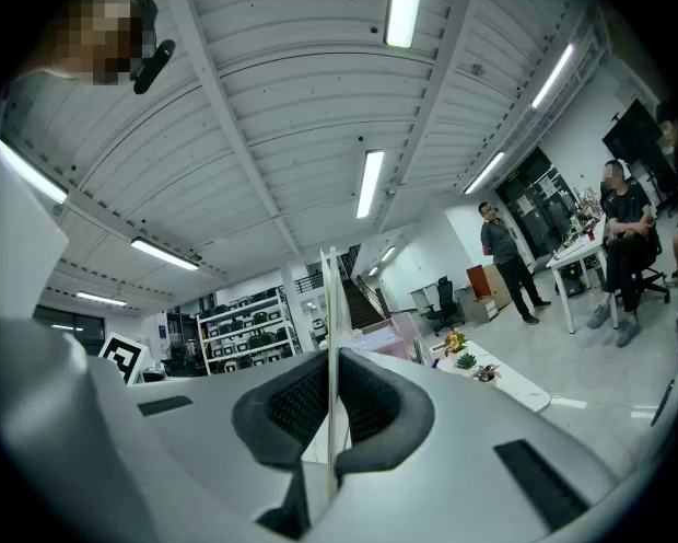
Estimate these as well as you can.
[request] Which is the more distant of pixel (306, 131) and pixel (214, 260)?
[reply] pixel (214, 260)
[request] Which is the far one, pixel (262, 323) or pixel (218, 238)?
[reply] pixel (262, 323)
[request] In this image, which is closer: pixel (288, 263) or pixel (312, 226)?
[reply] pixel (312, 226)
